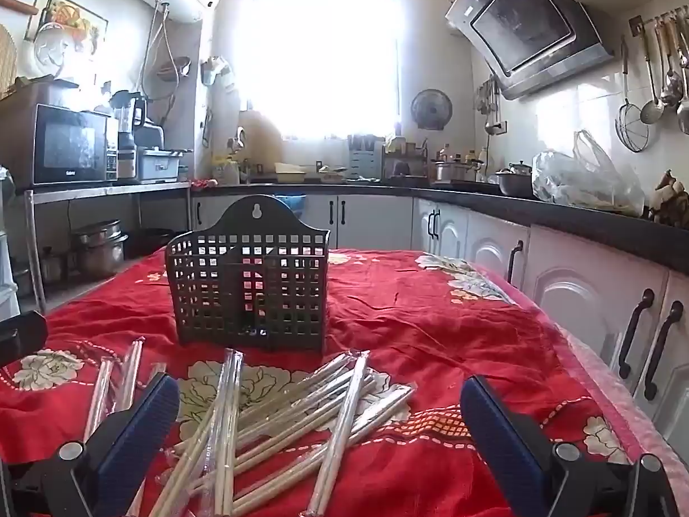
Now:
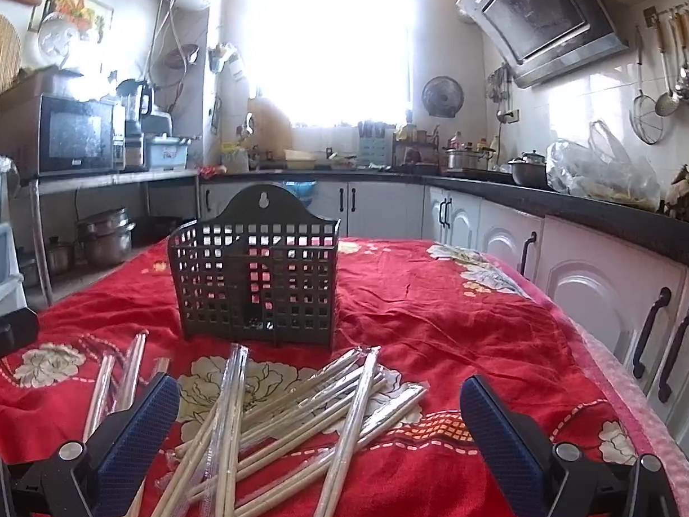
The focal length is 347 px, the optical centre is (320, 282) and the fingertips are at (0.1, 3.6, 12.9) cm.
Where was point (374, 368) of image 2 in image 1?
[364, 370]
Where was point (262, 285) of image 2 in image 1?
[256, 293]
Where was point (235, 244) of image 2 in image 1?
[230, 254]
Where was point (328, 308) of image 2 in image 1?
[319, 314]
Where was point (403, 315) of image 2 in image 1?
[391, 321]
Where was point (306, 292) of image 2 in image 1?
[298, 299]
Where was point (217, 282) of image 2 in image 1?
[212, 290]
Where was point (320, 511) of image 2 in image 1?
[315, 501]
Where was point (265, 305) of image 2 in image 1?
[258, 313]
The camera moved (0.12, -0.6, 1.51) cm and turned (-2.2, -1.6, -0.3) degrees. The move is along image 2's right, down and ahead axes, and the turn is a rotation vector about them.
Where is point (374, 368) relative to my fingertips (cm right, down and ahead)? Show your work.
Match in image 1: (364, 370)
Lens distortion: small
Without the rotation = (364, 370) rotated by (2.2, 1.6, 0.3) degrees = (373, 357)
Shift in y = 357 - 368 = -11 px
Pixels from centre = 357 - 282 = 75 px
Depth = (focal length * move down - pixels from centre * move ahead) / shift = (347 * (-0.6) - 75 * 1.51) / (-11) = (-208.2 - 113.25) / (-11) = -321.45 / (-11) = 29.2 cm
Right of the camera ≈ 4.7 cm
Down from the camera ≈ 7.4 cm
Offset = (right, down, depth) - fingertips = (4.7, 7.4, 29.2) - (0.1, 3.6, 12.9) = (4.6, 3.8, 16.3) cm
If I closed now, would that point be between the fingertips? no
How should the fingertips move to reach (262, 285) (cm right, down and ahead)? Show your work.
Match in image 1: (256, 293)
Lens distortion: small
Without the rotation = (256, 293) rotated by (2.2, 1.6, 0.3) degrees = (266, 279)
Shift in y = 279 - 285 = -6 px, too small to triangulate
Depth ≈ 35.0 cm
Right of the camera = (x - centre x) * depth / focal length = (262 - 320) * 35.0 / 347 = -5.9 cm
Down from the camera = (y - centre y) * depth / focal length = (285 - 282) * 35.0 / 347 = 0.3 cm
Offset = (right, down, depth) - fingertips = (-5.9, 0.3, 35.0) - (0.1, 3.6, 12.9) = (-6.0, -3.3, 22.1) cm
If I closed now, would that point be between the fingertips? no
